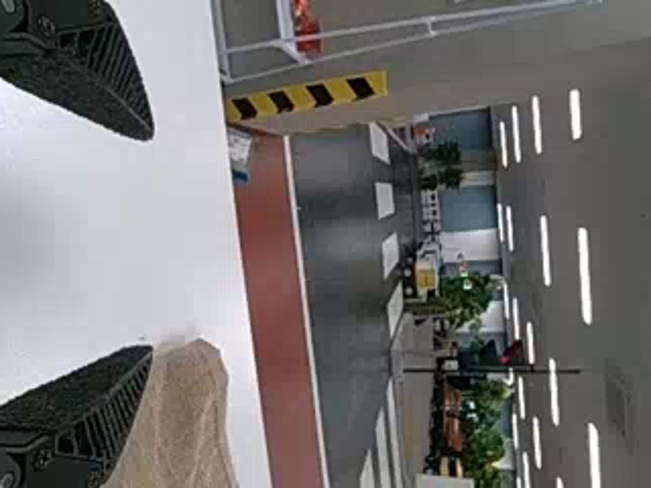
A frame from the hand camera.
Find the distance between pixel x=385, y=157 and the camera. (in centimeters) 797.5 cm
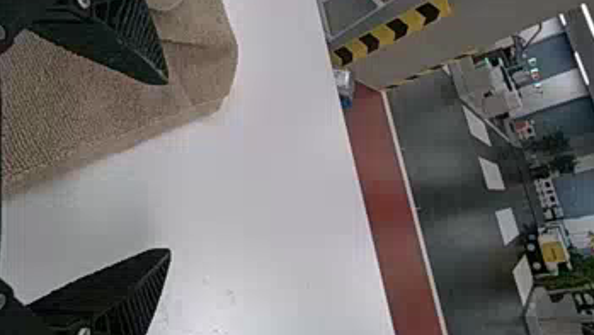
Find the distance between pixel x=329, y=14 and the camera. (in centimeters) 240.1 cm
